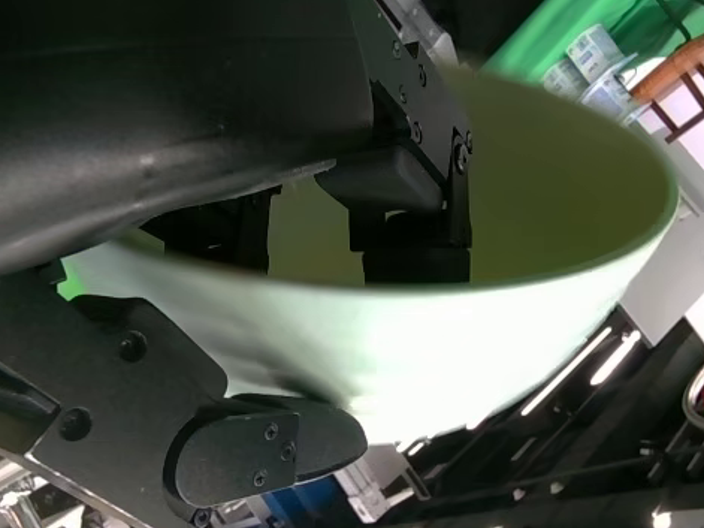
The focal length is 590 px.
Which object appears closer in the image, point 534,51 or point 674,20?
point 534,51

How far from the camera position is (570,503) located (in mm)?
4648

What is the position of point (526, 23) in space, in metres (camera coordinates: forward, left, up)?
(0.711, -0.213, 0.291)

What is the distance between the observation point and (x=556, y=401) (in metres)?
6.22

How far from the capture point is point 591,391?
608.4 centimetres

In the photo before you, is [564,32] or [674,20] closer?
[564,32]

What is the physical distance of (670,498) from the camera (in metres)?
4.01

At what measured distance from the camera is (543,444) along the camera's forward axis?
20.043 feet

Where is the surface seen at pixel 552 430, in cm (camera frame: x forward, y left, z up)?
(622.0, -220.7, -182.8)

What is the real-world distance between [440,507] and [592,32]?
656.4cm

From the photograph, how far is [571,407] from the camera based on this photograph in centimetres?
619.1

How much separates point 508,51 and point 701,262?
2.509 feet

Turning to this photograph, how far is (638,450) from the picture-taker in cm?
481.0

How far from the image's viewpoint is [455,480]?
6.58 metres

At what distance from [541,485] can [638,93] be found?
5.10 metres

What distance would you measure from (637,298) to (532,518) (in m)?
4.46

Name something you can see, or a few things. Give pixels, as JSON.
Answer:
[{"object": "bowl", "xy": [496, 281]}]
